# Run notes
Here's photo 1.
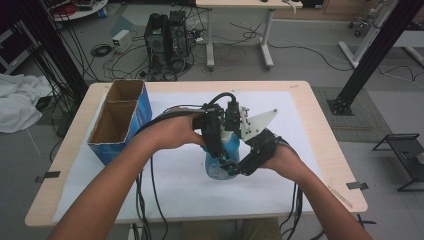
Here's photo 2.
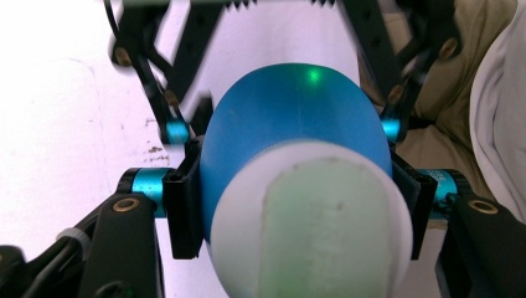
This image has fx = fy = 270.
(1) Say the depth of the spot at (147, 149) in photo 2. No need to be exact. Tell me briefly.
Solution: Its depth is about 31 cm.
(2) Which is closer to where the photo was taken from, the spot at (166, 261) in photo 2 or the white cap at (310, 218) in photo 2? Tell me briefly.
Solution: The white cap at (310, 218) in photo 2 is nearer.
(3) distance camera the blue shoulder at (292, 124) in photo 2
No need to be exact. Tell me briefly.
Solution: Approximately 8 cm.
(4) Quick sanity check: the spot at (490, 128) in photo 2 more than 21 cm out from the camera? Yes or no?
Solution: Yes
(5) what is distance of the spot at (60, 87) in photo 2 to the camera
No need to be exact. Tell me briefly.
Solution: That's 31 cm.
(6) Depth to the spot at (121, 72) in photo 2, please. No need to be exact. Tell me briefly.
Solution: Close to 31 cm.
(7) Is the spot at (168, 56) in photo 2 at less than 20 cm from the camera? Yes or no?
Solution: No
